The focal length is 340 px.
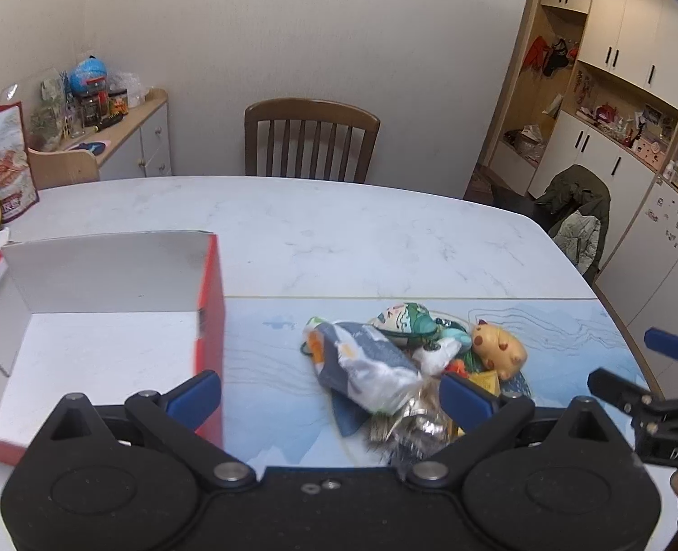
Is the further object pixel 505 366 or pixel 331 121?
pixel 331 121

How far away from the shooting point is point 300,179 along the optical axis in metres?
0.607

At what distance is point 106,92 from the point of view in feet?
2.355

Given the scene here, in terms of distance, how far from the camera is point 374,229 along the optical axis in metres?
0.526

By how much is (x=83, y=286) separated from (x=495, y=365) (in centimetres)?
46.2

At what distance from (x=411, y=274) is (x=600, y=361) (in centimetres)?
33.9

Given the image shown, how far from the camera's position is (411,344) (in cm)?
32.9

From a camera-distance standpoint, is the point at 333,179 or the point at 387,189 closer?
the point at 387,189

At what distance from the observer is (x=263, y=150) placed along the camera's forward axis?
3.553 feet

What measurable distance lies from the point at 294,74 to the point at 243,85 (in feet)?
0.575

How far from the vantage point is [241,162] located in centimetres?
118.4

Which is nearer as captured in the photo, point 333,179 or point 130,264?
point 130,264

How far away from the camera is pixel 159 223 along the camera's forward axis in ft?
1.500

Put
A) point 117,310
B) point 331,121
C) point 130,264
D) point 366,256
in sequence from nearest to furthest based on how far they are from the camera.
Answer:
point 130,264, point 117,310, point 366,256, point 331,121

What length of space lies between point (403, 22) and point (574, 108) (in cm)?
191.8

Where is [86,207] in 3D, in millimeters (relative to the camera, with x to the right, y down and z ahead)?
(-441, -128, 464)

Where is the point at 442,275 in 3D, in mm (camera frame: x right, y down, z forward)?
(150, -2, 472)

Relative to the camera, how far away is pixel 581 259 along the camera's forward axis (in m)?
1.210

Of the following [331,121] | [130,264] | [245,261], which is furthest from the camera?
[331,121]

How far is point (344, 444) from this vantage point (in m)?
0.271

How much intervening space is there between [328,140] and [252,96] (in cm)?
31.2

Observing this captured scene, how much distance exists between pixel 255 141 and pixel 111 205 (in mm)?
643

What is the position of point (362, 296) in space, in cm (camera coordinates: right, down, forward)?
(2.8, 2.6, 41.3)
